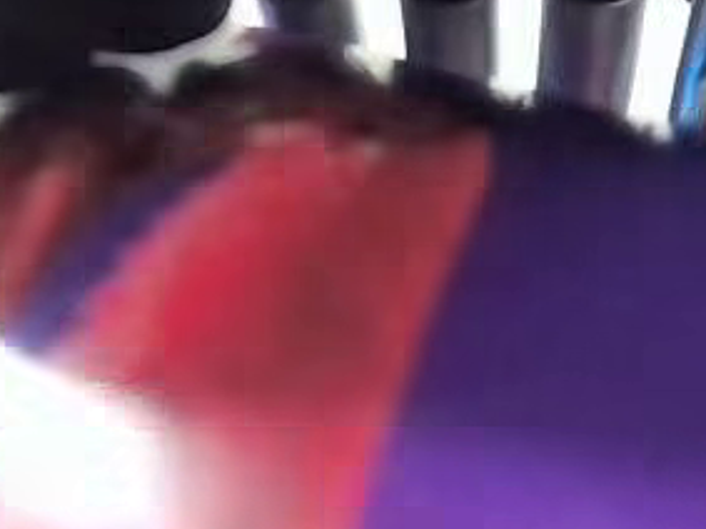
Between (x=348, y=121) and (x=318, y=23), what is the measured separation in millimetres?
30

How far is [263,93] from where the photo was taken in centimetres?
8.9

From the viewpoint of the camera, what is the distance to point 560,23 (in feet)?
0.38

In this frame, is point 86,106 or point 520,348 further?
point 86,106

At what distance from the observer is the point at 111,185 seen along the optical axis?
0.272 feet

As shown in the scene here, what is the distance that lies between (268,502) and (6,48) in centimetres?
4.8

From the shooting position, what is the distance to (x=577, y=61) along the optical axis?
0.387 ft

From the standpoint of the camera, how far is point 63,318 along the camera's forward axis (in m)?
0.07

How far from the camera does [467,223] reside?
0.242ft

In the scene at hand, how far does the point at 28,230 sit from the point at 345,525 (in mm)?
43

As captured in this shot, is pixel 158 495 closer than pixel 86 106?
Yes

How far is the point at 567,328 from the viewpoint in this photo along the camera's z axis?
0.07 m

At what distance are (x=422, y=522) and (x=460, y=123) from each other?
0.04m

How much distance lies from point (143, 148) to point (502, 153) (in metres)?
0.04

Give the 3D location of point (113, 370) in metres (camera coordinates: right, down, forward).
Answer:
(-0.021, 0.009, 0.071)

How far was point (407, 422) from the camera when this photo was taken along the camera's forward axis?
0.206 ft

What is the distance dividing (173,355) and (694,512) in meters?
0.04

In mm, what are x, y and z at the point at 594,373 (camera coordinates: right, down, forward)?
(20, 9, 62)

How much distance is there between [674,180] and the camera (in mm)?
75

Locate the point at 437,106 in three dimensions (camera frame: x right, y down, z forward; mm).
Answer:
(10, -18, 86)
